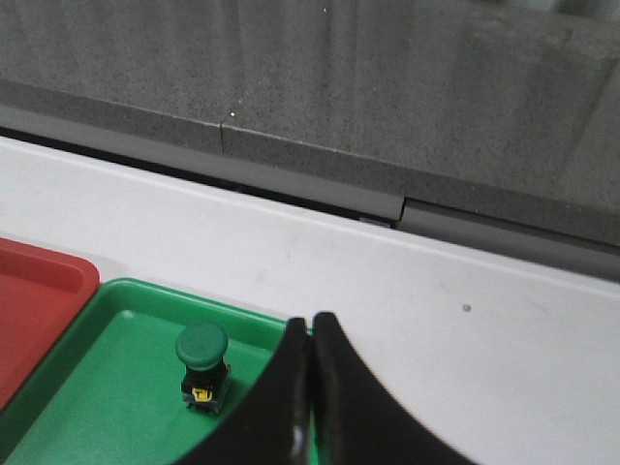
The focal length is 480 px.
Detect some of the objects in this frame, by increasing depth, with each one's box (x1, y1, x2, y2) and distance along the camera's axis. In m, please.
- black bottle with green cap: [175, 323, 231, 414]; 0.355 m
- green tray: [0, 279, 285, 465]; 0.406 m
- red tray: [0, 238, 100, 410]; 0.480 m

